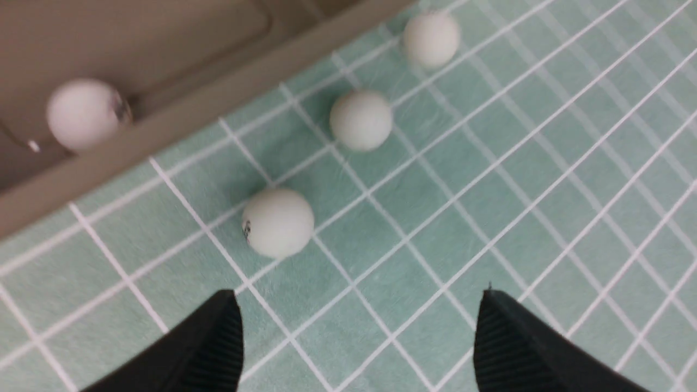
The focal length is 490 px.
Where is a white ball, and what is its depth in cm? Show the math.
Location: (276, 215)
Edges: (242, 223), (313, 223)
Size in the image = 313 - 242 = 71 px
Real size ≈ 3.8 cm
Depth = focal length · real size / size in the image = 490 · 3.8 / 71 = 26.2 cm
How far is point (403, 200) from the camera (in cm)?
32.6
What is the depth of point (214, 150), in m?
0.298
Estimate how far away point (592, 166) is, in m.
0.388
